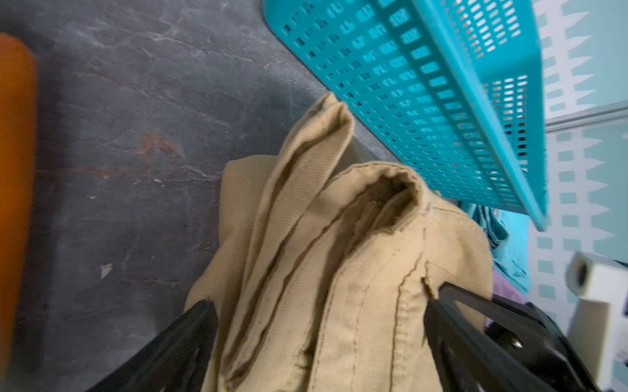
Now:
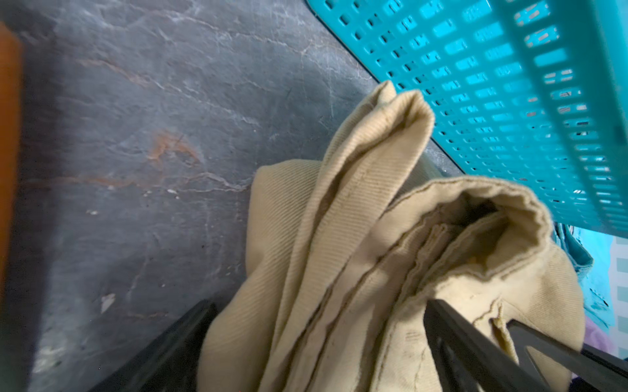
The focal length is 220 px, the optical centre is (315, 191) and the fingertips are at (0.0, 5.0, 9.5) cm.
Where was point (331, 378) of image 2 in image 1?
[287, 318]
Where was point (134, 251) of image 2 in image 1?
[127, 229]
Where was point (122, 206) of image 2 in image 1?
[116, 192]
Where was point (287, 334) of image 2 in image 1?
[252, 280]
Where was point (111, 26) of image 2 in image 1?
[101, 45]
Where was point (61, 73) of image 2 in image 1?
[61, 83]
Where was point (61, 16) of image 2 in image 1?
[59, 36]
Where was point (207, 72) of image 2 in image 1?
[185, 82]
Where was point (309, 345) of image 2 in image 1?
[269, 289]
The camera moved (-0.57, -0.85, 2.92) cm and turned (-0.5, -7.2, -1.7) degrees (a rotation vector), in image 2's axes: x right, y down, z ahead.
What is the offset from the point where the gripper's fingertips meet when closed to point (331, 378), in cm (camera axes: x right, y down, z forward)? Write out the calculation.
In image 1: (287, 318)
Lens distortion: small
Without the rotation = (287, 318) rotated by (0.5, 7.2, 1.7) degrees = (311, 314)
Shift in y = 314 - 378 = -64 px
Pixels from centre = 314 - 191 = 123 px
Depth = (focal length * move down - pixels from centre * move ahead) / shift = (220 * (-0.85) - 123 * 2.92) / (-64) = (-187 - 359.16) / (-64) = -546.16 / (-64) = 8.5 cm
Right of the camera ~ 0.6 cm
Down from the camera ~ 6.8 cm
From the fingertips = (right, down, depth) - fingertips = (0.6, 6.8, 8.5) - (0.0, 5.0, 9.5) = (0.6, 1.8, -1.0) cm
Between the fingers? maybe
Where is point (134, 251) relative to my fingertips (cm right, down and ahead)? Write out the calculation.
In image 1: (127, 229)
Lens distortion: small
Without the rotation = (127, 229) rotated by (0.5, 7.2, 1.7) degrees = (170, 219)
Shift in x = 170 - 134 = 36 px
Pixels from centre = 170 - 315 = -145 px
Depth = (focal length * move right - pixels from centre * move ahead) / shift = (220 * (-0.57) - (-145) * 2.92) / 36 = (-125.4 - (-423.4)) / 36 = 298 / 36 = 8.3 cm
Right of the camera ~ -6.8 cm
Down from the camera ~ 2.1 cm
From the fingertips = (right, down, depth) - fingertips = (-6.8, 2.1, 8.3) - (0.0, 5.0, 9.5) = (-6.8, -2.9, -1.2) cm
Between the fingers? no
